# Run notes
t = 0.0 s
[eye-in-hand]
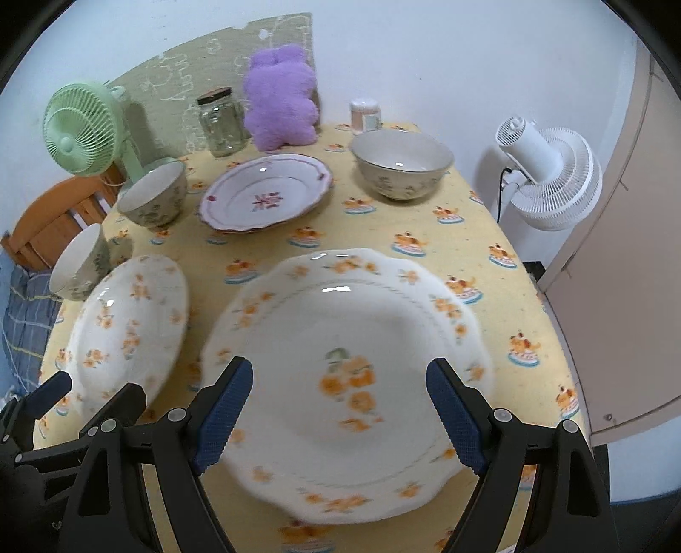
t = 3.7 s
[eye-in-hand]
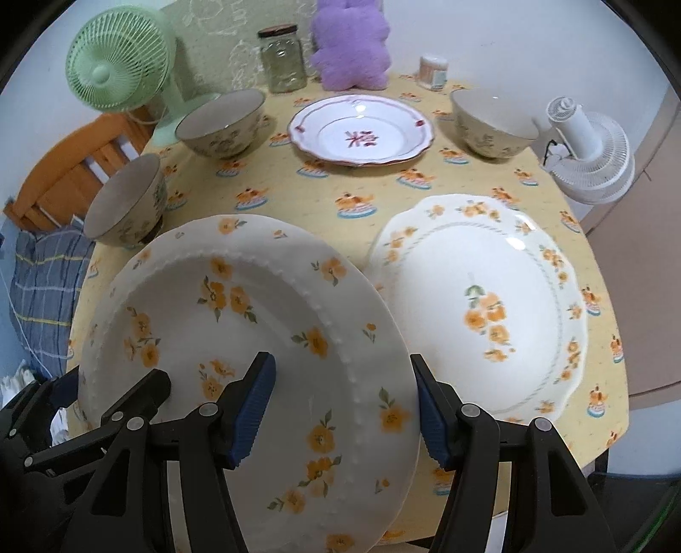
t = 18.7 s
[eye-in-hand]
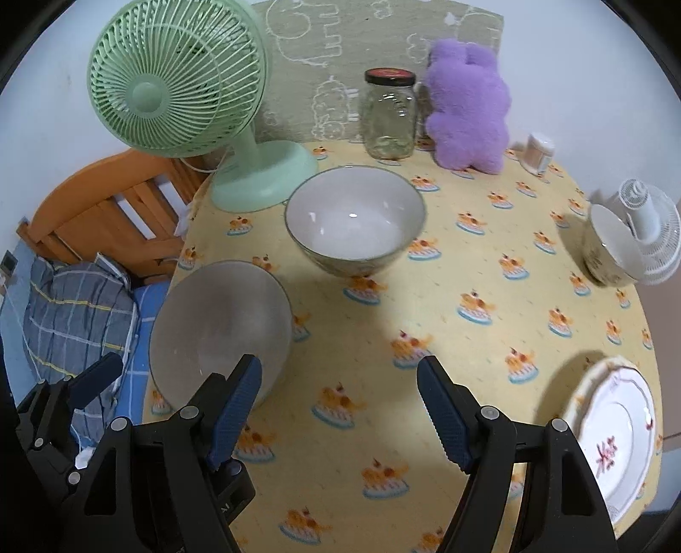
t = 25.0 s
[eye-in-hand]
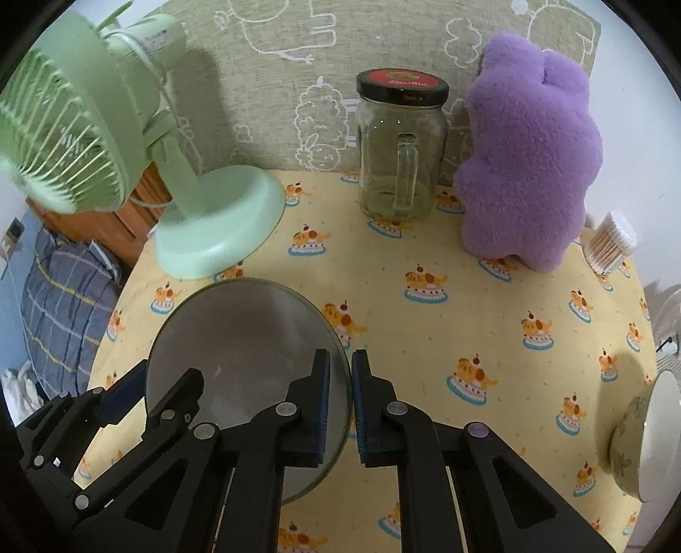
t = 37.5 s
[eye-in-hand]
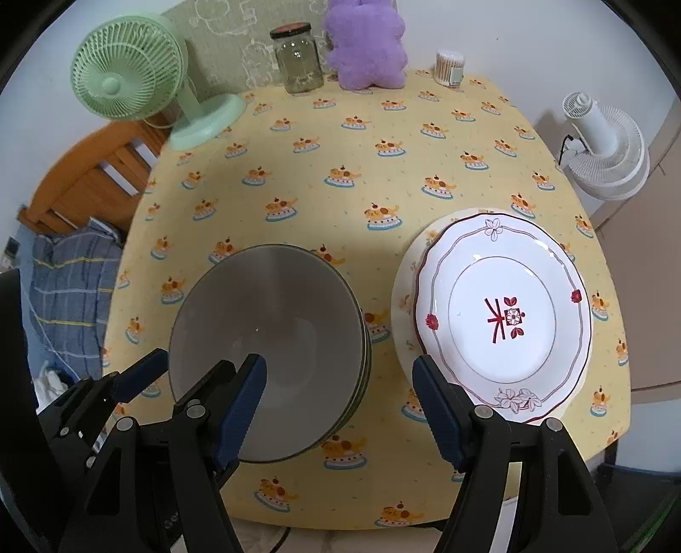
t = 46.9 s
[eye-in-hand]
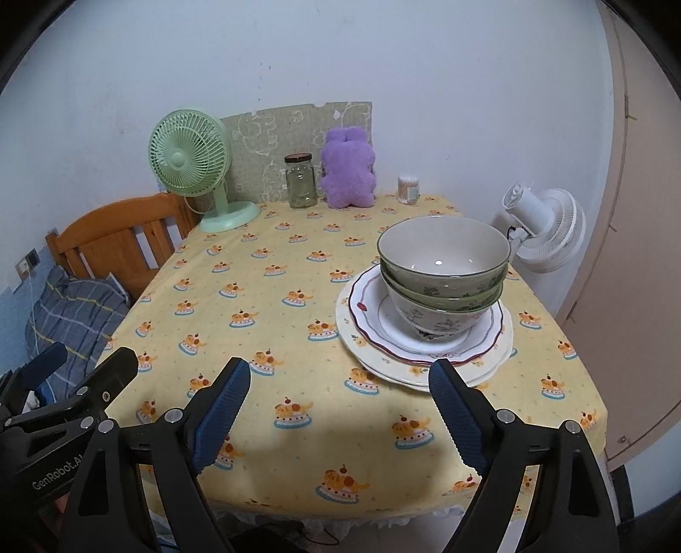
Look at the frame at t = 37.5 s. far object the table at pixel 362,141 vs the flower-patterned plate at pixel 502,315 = table
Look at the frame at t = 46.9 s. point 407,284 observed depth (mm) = 214
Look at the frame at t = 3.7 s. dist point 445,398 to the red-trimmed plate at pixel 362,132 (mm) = 334
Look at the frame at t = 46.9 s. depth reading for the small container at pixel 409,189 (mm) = 636
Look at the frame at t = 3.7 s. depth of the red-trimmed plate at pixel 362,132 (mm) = 303
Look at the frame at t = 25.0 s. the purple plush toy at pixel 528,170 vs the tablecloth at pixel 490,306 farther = tablecloth
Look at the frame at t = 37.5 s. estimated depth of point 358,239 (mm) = 264
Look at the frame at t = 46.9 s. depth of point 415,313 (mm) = 224
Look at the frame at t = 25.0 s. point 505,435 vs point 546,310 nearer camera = point 505,435
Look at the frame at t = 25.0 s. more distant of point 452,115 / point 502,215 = point 452,115
